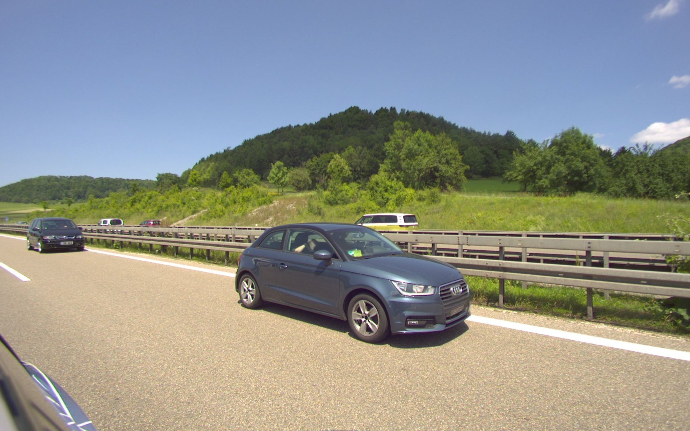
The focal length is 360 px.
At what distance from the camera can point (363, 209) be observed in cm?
3985

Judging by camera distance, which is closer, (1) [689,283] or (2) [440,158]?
(1) [689,283]

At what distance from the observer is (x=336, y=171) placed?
47.1 m

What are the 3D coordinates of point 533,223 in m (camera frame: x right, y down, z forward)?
(14.10, 0.65, 26.04)

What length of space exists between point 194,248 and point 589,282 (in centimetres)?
1203

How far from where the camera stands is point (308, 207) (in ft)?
158

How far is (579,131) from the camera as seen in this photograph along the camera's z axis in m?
50.5

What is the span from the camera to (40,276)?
32.1 ft

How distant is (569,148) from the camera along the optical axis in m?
47.9

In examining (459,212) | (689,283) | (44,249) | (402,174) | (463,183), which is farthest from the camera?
(402,174)

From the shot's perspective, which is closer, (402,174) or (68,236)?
(68,236)

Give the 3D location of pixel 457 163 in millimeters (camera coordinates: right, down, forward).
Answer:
(18198, -7603, 55217)

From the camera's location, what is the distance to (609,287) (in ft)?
16.6

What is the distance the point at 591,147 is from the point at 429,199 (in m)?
28.9

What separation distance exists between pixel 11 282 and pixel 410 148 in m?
54.1

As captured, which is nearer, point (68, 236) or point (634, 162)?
point (68, 236)

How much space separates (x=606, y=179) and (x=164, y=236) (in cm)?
5943

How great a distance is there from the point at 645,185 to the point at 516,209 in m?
28.4

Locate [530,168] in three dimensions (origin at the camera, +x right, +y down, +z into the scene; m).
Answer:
(27.00, -6.35, 50.70)

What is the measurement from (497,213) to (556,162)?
26.1 m

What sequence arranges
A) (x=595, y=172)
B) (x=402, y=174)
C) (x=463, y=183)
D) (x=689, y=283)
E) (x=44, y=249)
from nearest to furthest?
(x=689, y=283)
(x=44, y=249)
(x=595, y=172)
(x=463, y=183)
(x=402, y=174)

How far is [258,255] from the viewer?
564 centimetres

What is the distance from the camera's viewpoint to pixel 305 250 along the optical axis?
16.6 ft
